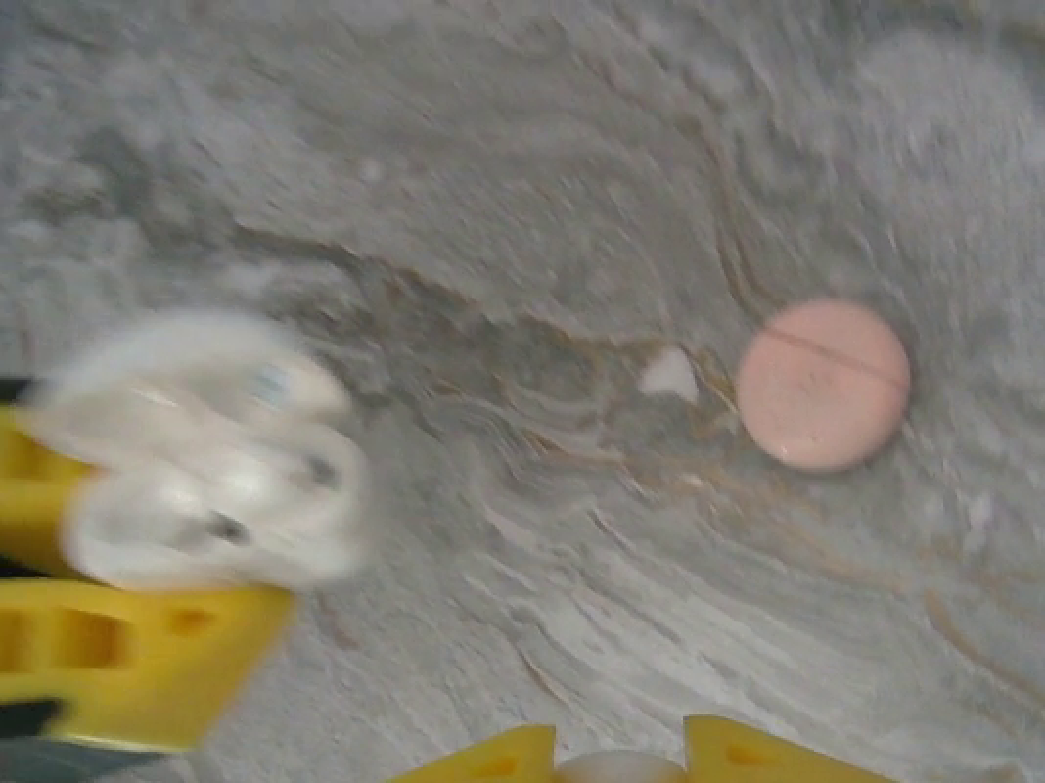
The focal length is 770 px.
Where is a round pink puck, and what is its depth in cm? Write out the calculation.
Location: (822, 386)
Edge pixels: (761, 448), (885, 323)
Size in the image = sqrt((885 - 761)^2 + (448 - 323)^2) = 176 px
True size: about 4.9 cm
Depth = focal length * true size / size in the image = 770 * 4.9 / 176 = 21.4 cm
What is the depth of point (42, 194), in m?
0.459
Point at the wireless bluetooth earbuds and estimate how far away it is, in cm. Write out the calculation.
Location: (229, 500)
Edge pixels: (58, 451), (355, 447)
Size in the image = sqrt((355 - 58)^2 + (451 - 447)^2) = 297 px
True size: about 4.8 cm
Depth = focal length * true size / size in the image = 770 * 4.8 / 297 = 12.4 cm
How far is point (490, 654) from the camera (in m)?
0.274
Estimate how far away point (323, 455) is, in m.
0.123
